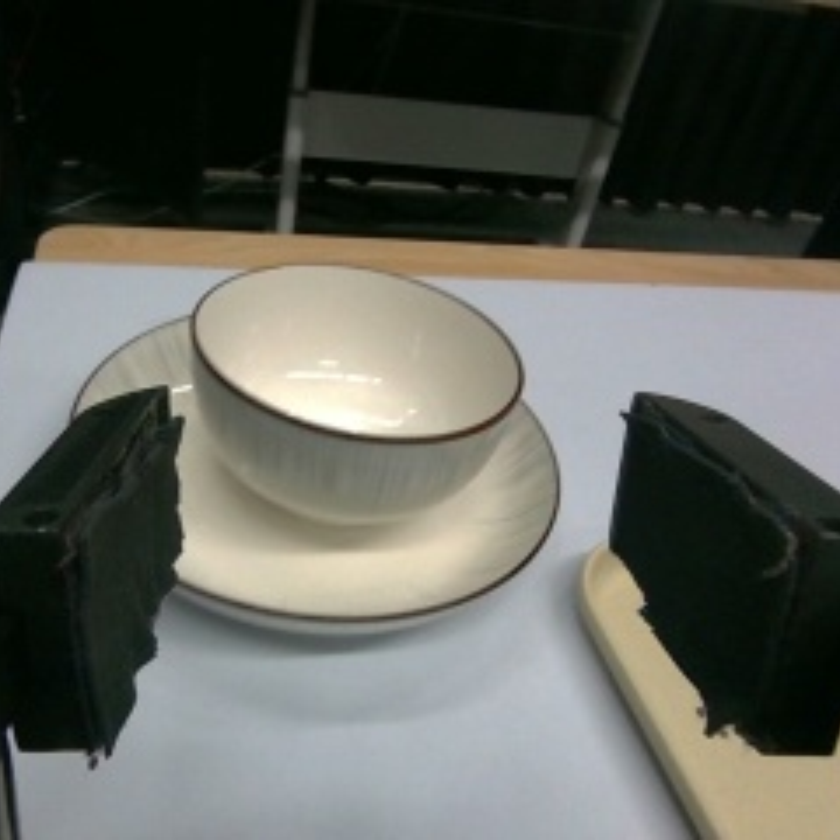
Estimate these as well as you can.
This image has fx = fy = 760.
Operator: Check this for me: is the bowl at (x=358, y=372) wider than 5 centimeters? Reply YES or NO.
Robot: YES
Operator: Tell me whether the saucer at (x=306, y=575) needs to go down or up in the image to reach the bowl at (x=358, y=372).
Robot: up
